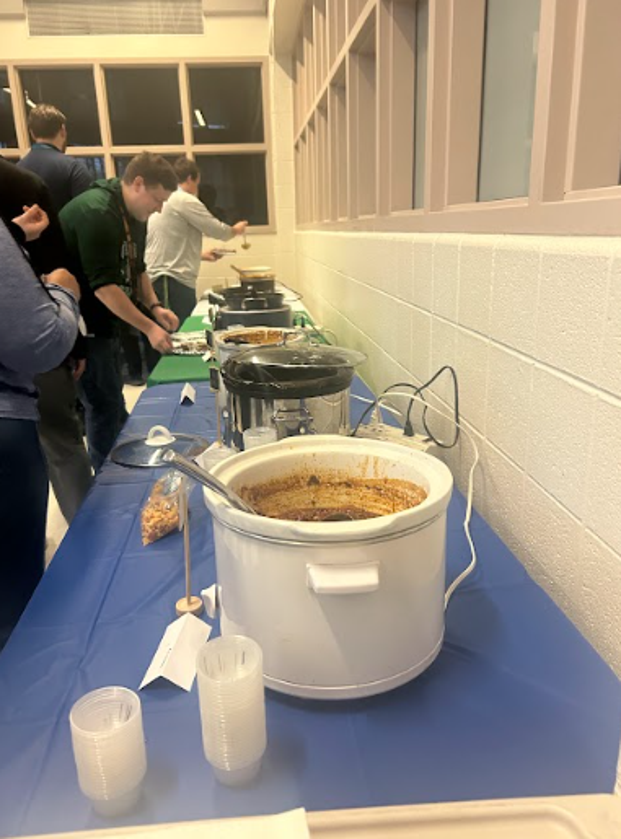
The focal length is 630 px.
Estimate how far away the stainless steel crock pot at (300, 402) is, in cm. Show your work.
Edges: (222, 363), (362, 362)
Actual size ≈ 24.7 cm
Size in pixels = sqrt((362 - 222)^2 + (363 - 362)^2) = 140 px
Distance from the camera = focal length * actual size / size in pixels = 630 * 24.7 / 140 = 111.2 cm
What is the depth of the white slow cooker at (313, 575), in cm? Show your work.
Edges: (327, 434), (327, 700)
Actual size ≈ 26.7 cm
Size in pixels = 700 - 434 = 266 px
Distance from the camera = focal length * actual size / size in pixels = 630 * 26.7 / 266 = 63.2 cm
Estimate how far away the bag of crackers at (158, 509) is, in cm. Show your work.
Edges: (162, 476), (161, 538)
Actual size ≈ 11.0 cm
Size in pixels = sqrt((162 - 161)^2 + (538 - 476)^2) = 62 px
Distance from the camera = focal length * actual size / size in pixels = 630 * 11.0 / 62 = 111.8 cm
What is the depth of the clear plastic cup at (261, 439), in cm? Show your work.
Edges: (242, 441), (276, 431)
Actual size ≈ 6.0 cm
Size in pixels = sqrt((276 - 242)^2 + (441 - 431)^2) = 35 px
Distance from the camera = focal length * actual size / size in pixels = 630 * 6.0 / 35 = 108.0 cm
